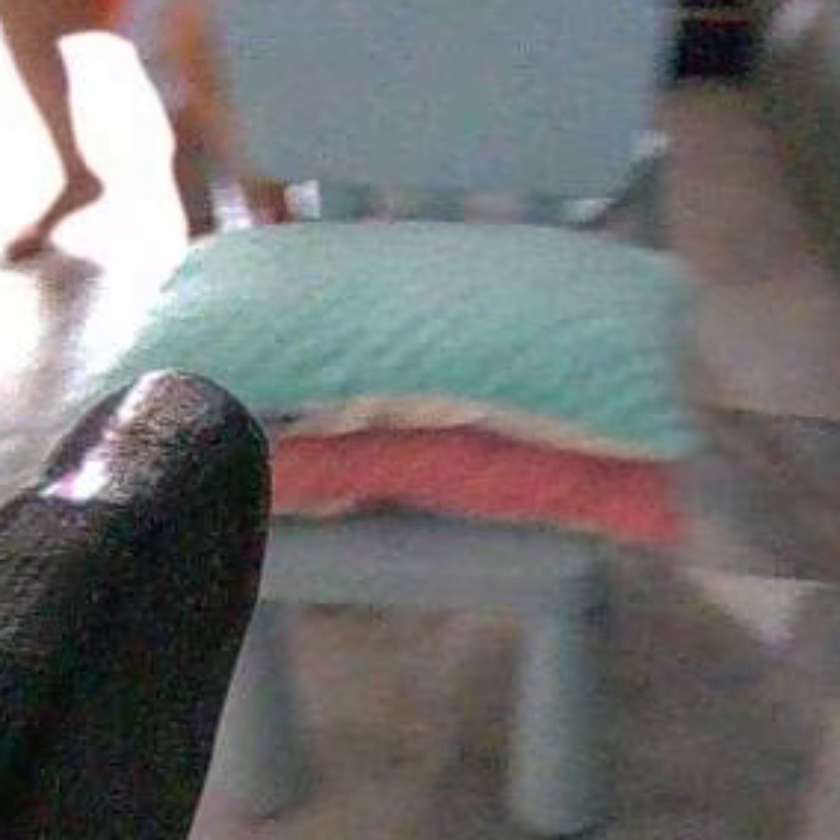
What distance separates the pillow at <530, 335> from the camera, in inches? 33.4 in
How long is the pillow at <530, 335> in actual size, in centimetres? 38.3 cm
